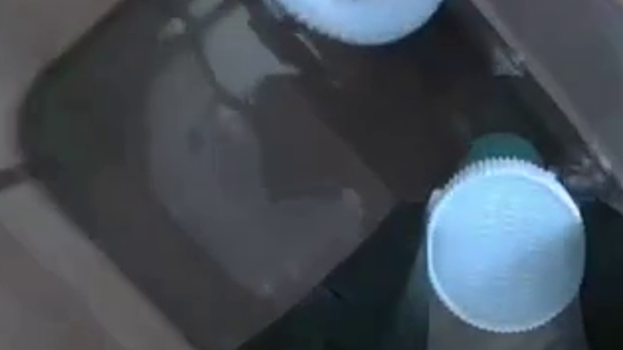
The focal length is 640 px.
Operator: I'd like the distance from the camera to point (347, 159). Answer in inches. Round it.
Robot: 7 inches.
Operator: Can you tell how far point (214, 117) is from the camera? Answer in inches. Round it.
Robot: 7 inches.
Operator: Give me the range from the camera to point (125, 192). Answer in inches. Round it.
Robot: 8 inches.
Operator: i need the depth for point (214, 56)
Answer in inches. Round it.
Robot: 7 inches.
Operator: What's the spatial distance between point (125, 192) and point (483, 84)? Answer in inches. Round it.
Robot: 4 inches.
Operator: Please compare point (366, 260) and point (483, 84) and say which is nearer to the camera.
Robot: Point (366, 260).
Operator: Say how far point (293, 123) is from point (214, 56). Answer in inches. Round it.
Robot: 1 inch.
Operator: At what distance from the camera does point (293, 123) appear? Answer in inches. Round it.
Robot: 7 inches.
